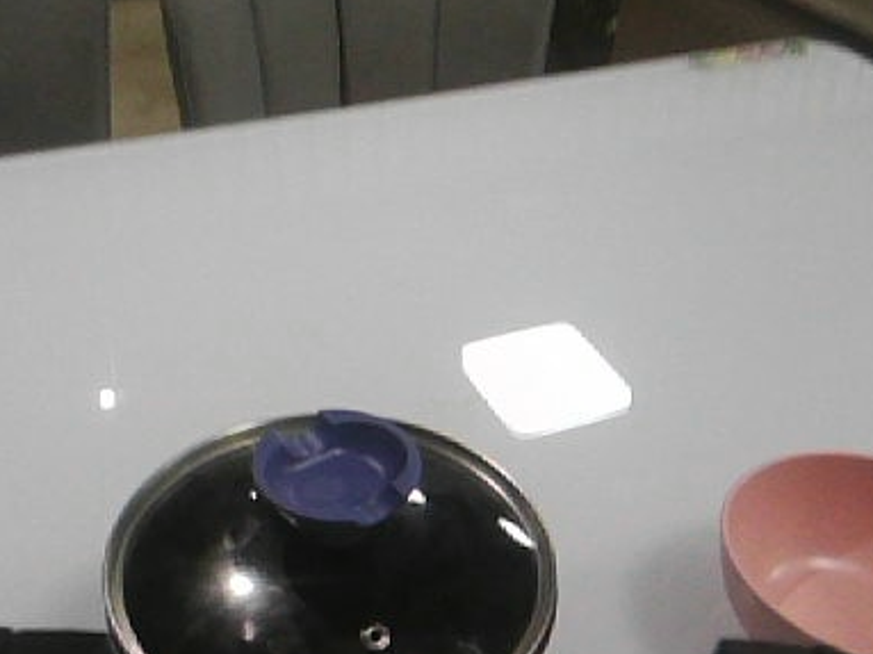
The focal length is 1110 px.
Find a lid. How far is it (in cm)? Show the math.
Pixel: (333, 575)
Edges: (106, 594), (551, 560)
Size in the image = √((551 − 106)² + (594 − 560)²) = 446 px
Actual size ≈ 16.8 cm
Distance = focal length × actual size / size in the image = 1110 × 16.8 / 446 = 41.8 cm
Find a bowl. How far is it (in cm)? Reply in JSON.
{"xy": [860, 557], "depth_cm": 55.2}
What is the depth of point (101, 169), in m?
0.855
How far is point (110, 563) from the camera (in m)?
0.422
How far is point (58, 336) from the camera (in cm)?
68.6
